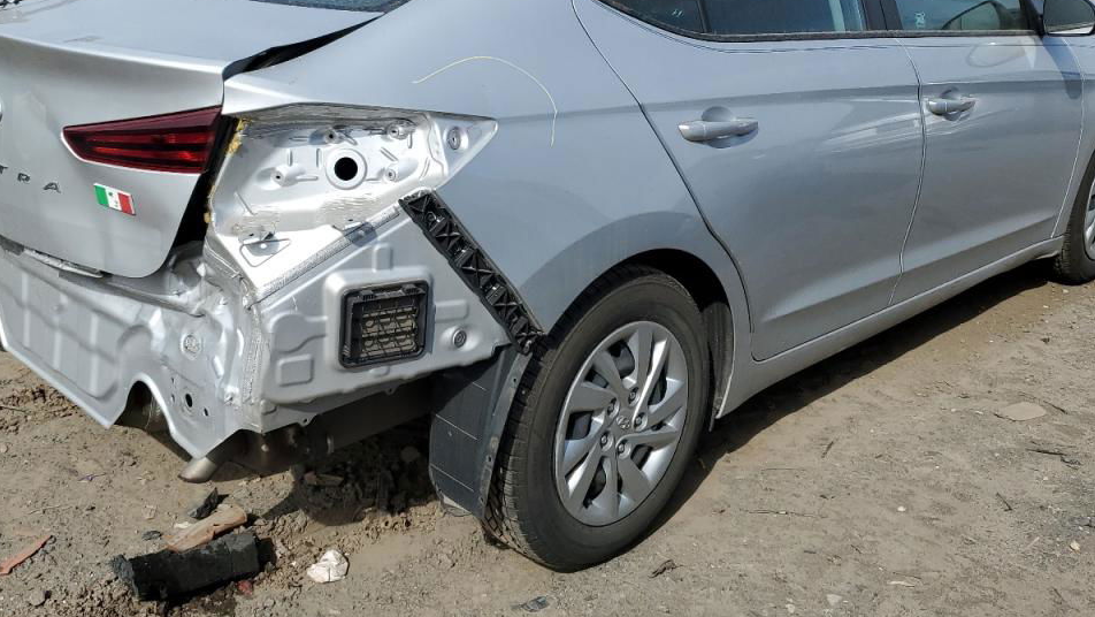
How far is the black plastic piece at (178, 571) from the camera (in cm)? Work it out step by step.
Edges: (115, 576), (262, 546)
Physical span ≈ 35.6 cm
Span in the image = √((262 - 115)² + (576 - 546)²) = 150 px
Focal length ≈ 1180 px
Depth = focal length × physical span / span in the image = 1180 × 35.6 / 150 = 280.1 cm
